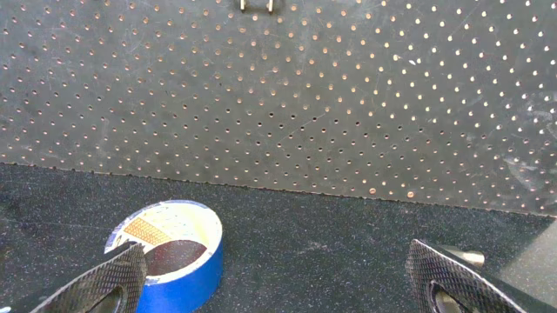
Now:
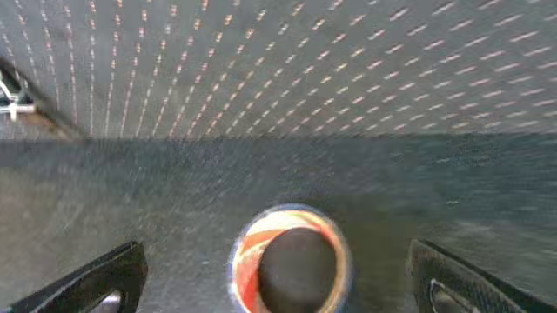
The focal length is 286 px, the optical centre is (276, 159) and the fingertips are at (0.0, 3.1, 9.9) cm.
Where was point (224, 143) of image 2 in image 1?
[131, 179]
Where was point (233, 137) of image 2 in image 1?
[142, 176]
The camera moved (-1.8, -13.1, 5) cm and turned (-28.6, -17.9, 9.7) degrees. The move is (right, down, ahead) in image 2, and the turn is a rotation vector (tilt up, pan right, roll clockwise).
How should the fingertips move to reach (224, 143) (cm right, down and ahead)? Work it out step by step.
Match in image 1: (131, 179)
Lens distortion: small
With the camera's turn undone = (131, 179) rotated by (28.6, 17.9, -9.7) degrees = (219, 51)
Disparity in y = 51 - 143 = -92 px
Pixels from centre = 51 - 159 = -108 px
Depth = (focal length × move down - pixels from centre × move ahead) / disparity = (286 × (-13.1) - (-108) × 5) / (-92) = (-3746.6 - (-540)) / (-92) = -3206.6 / (-92) = 34.9 cm
Right of the camera ≈ -6.5 cm
Down from the camera ≈ -2.0 cm
From the fingertips = (right, down, depth) - fingertips = (-6.5, -2.0, 34.9) - (0.0, 3.1, 9.9) = (-6.5, -5.1, 25.0) cm
Would closing now pinch that exact spot? no
